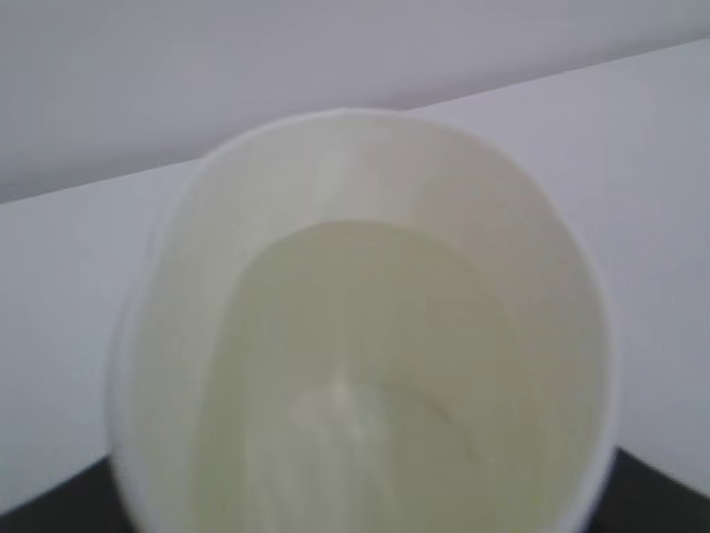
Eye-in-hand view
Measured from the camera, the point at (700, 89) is 0.44 m away.
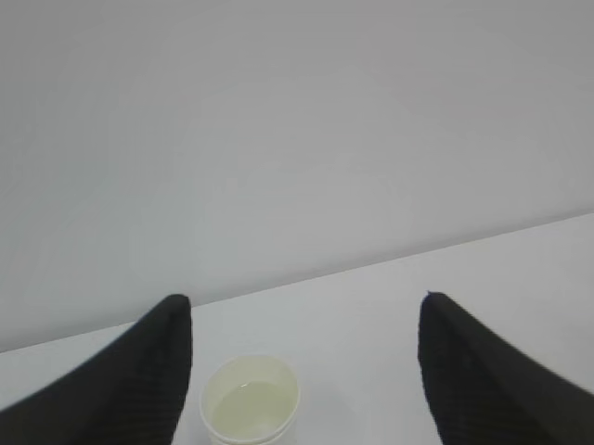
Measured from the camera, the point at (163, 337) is 0.10 m away.
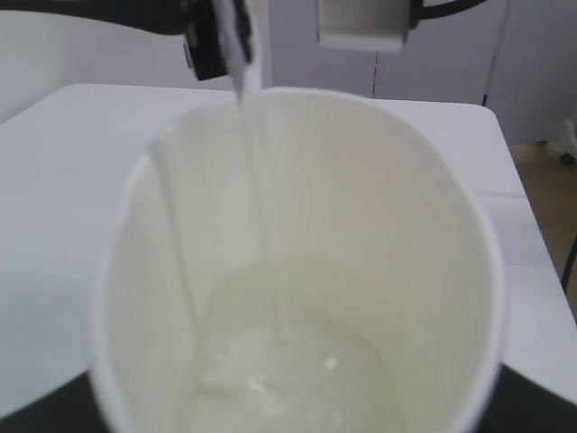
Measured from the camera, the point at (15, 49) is 0.56 m away.
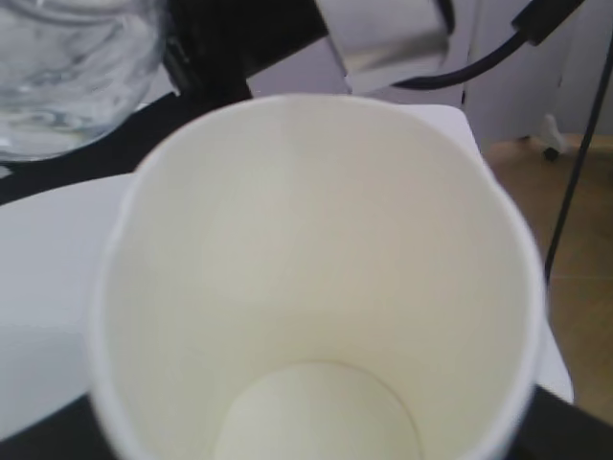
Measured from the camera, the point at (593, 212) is 1.70 m away.
